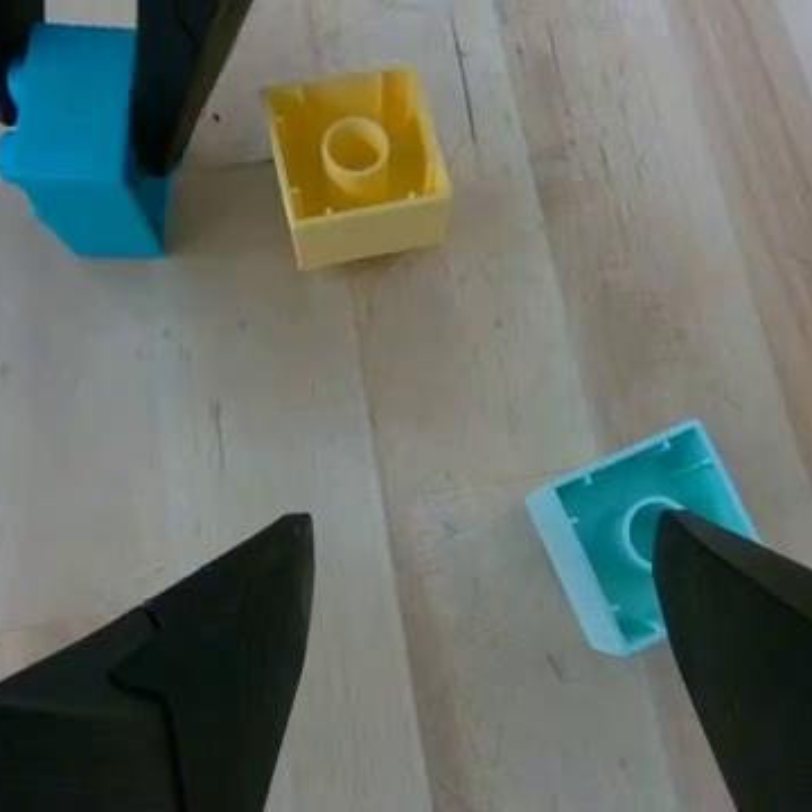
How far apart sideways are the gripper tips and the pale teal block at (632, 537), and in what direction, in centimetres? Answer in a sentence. Relative to the jaws, the side-to-side position of the pale teal block at (632, 537) is 2.7 centimetres right.
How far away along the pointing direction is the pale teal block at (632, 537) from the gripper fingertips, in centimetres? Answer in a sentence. The forward distance from the fingertips along the gripper's pointing direction to the pale teal block at (632, 537) is 1.7 centimetres.
